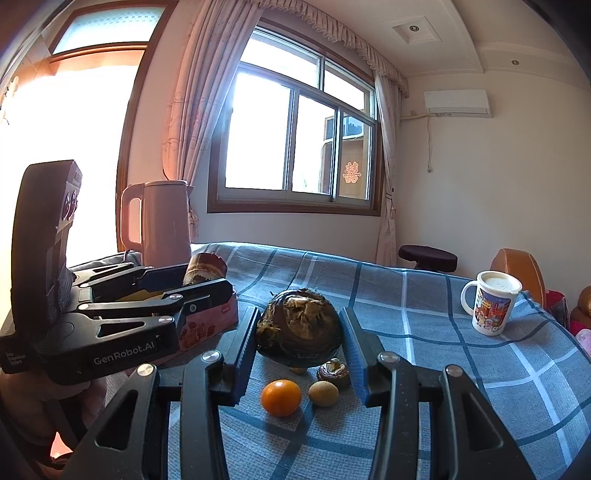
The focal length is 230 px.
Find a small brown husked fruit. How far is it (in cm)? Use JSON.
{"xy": [334, 371], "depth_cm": 21.3}
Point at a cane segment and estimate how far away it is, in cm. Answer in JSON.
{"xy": [204, 273], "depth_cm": 15.9}
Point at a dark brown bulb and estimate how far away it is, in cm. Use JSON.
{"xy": [299, 332], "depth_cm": 9.9}
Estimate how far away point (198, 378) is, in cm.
6.2
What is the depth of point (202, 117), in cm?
95.9
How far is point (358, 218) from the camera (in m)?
2.160
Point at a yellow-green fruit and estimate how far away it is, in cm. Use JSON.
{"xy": [323, 393], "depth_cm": 18.5}
